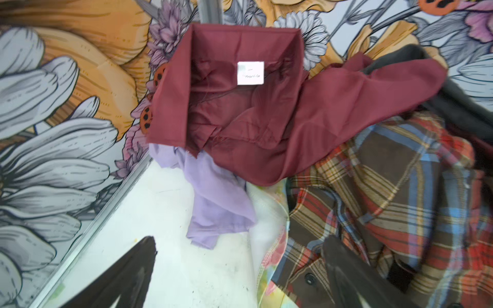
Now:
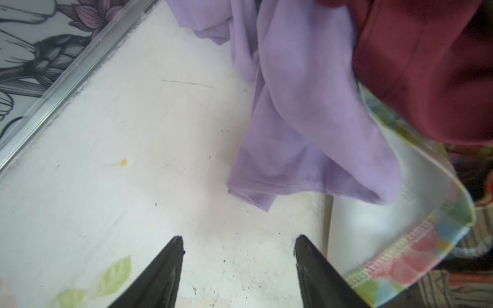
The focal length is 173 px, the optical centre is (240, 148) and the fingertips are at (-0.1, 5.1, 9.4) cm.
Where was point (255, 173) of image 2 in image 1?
[198, 226]
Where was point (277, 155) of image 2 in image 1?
[211, 214]
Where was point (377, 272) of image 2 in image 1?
[266, 263]
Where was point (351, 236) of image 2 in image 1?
[255, 249]
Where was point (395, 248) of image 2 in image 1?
[272, 246]
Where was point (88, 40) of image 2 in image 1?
[120, 183]
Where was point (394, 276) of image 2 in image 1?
[272, 261]
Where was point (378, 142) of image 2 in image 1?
[238, 194]
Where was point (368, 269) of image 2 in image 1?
[262, 263]
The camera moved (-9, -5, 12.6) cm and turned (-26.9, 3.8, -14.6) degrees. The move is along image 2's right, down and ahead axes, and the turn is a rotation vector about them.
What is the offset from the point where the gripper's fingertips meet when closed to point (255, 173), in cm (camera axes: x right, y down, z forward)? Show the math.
Match in image 1: (198, 226)
Lens distortion: small
With the camera's turn undone = (198, 226) rotated by (26.9, -3.8, 14.6) degrees = (182, 128)
Parallax in x = 182 - 255 = -73 px
Pixels from centre = 182 - 240 = -58 px
Depth = (focal length · move right - pixels from centre · move ahead) / parallax = (173 · (-9) - (-58) · 12.6) / (-73) = (-1557 - (-730.8)) / (-73) = -826.2 / (-73) = 11.3 cm
Right of the camera = (x - centre x) · depth / focal length = (255 - 240) · 11.3 / 173 = 1.0 cm
Down from the camera = (y - centre y) · depth / focal length = (173 - 148) · 11.3 / 173 = 1.6 cm
Offset = (right, down, depth) - fingertips = (1.0, 1.6, 11.3) - (-0.1, 5.1, 9.4) = (1.1, -3.5, 1.9) cm
Between the fingers? no
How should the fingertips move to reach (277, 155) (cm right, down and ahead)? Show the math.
Match in image 1: (211, 214)
Lens distortion: small
With the camera's turn undone = (211, 214) rotated by (26.9, -3.8, 14.6) degrees = (196, 120)
Parallax in x = 196 - 277 = -81 px
Pixels from centre = 196 - 240 = -44 px
Depth = (focal length · move right - pixels from centre · move ahead) / parallax = (173 · (-9) - (-44) · 12.6) / (-81) = (-1557 - (-554.4)) / (-81) = -1002.6 / (-81) = 12.4 cm
Right of the camera = (x - centre x) · depth / focal length = (277 - 240) · 12.4 / 173 = 2.7 cm
Down from the camera = (y - centre y) · depth / focal length = (155 - 148) · 12.4 / 173 = 0.5 cm
Offset = (right, down, depth) - fingertips = (2.7, 0.5, 12.4) - (-0.1, 5.1, 9.4) = (2.8, -4.6, 3.0) cm
Between the fingers? no
